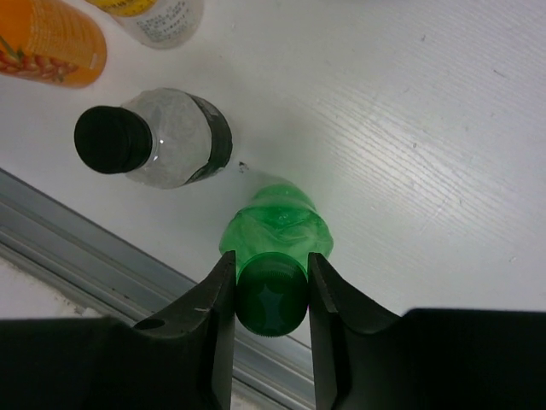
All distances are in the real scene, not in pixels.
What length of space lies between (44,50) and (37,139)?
0.359 ft

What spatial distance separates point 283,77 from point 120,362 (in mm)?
254

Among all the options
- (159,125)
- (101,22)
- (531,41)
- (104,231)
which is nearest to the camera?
(159,125)

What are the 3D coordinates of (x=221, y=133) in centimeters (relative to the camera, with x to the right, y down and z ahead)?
(-3.7, -4.9, 22.2)

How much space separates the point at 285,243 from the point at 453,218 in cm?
17.6

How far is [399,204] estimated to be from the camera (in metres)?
0.270

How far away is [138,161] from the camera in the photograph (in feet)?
0.530

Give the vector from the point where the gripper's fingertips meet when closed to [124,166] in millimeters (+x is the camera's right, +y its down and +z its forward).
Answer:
(-70, -43, 9)

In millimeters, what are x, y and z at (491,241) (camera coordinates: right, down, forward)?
(172, 27, 267)

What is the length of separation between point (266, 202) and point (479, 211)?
0.183 m

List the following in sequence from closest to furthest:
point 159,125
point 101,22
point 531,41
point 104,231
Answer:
point 159,125, point 531,41, point 101,22, point 104,231

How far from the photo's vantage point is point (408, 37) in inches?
9.73

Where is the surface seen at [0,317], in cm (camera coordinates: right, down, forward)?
(-28.0, 11.1, 33.6)

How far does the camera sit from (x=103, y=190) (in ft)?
0.987

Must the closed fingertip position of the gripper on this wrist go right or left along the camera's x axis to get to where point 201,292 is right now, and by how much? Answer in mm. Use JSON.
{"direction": "left", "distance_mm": 20}

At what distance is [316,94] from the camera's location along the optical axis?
263 mm

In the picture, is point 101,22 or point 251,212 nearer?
point 251,212

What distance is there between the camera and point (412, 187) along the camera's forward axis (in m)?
0.267

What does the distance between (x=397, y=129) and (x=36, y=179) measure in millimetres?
322

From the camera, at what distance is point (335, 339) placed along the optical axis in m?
0.071

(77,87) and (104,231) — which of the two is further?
(104,231)

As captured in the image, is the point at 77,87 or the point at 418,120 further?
the point at 77,87

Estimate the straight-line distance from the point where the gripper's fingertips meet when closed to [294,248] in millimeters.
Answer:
14

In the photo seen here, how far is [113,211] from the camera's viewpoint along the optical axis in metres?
0.304

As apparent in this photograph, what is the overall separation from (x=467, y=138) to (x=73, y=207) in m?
0.343

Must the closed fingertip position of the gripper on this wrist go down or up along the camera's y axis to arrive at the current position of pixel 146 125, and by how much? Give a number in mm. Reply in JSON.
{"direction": "up", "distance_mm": 63}

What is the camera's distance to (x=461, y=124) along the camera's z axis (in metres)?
0.254
